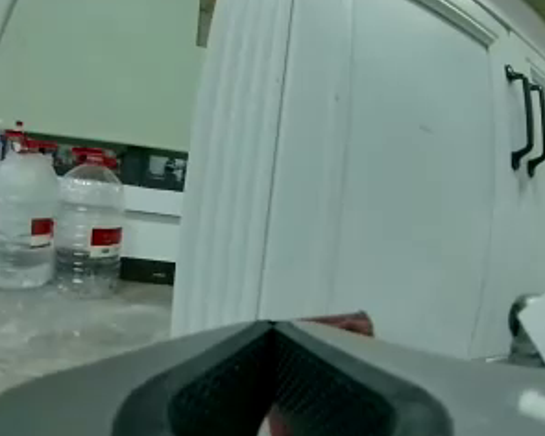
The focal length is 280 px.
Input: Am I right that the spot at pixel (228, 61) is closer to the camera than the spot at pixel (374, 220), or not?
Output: yes
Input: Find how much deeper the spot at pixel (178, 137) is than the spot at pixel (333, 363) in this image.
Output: 114.6 cm
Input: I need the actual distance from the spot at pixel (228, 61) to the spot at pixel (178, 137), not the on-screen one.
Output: 118.8 cm
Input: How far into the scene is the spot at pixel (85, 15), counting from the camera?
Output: 103.0 cm
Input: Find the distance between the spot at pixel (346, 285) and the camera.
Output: 19.1 cm
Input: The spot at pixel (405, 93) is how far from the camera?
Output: 19.8 cm
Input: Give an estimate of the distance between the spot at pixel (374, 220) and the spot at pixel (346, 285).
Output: 5.0 cm
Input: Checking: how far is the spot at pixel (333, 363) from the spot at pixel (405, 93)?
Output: 20.5 cm
